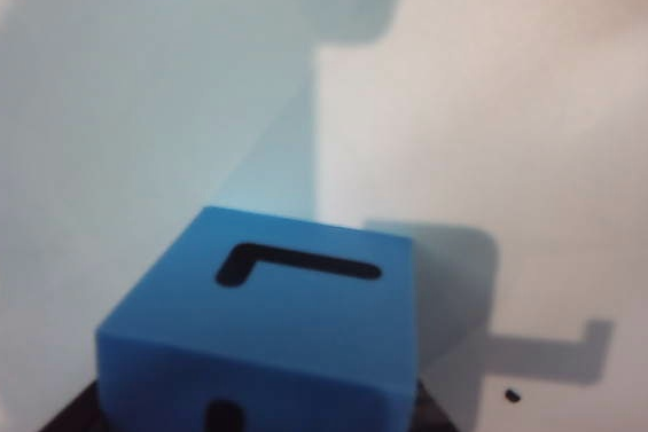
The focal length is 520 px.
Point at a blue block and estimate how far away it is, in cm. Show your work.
Position in the image: (251, 336)
Edge pixels: (100, 326), (414, 326)
Apparent size = 414 - 100 = 314 px
Actual size ≈ 4.8 cm
Depth = focal length × actual size / apparent size = 520 × 4.8 / 314 = 7.9 cm
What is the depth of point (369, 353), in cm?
7.5
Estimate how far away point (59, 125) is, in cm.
12.4
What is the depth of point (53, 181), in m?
0.130
